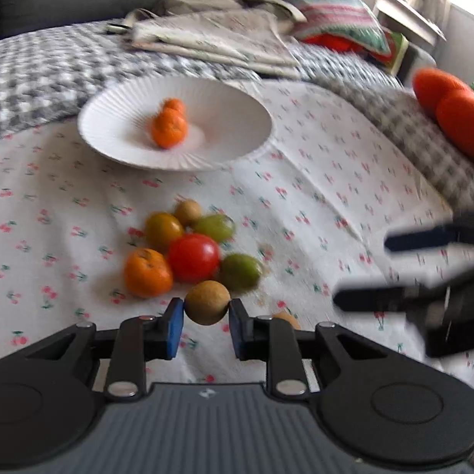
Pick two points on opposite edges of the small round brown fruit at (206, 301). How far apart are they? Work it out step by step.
Actual size ≈ 2.4 cm
Edge pixels: (197, 323), (216, 281)
Apparent size = √((216 − 197)² + (323 − 281)²) = 46 px
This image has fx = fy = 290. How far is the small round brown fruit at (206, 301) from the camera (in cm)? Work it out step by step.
Depth = focal length × actual size ÷ apparent size = 290 × 2.4 ÷ 46 = 15.1 cm
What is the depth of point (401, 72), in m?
0.63
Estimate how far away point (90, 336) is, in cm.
8.7
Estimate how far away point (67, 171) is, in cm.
27.0
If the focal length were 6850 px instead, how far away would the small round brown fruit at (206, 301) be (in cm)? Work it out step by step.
Depth = focal length × actual size ÷ apparent size = 6850 × 2.4 ÷ 46 = 357.4 cm
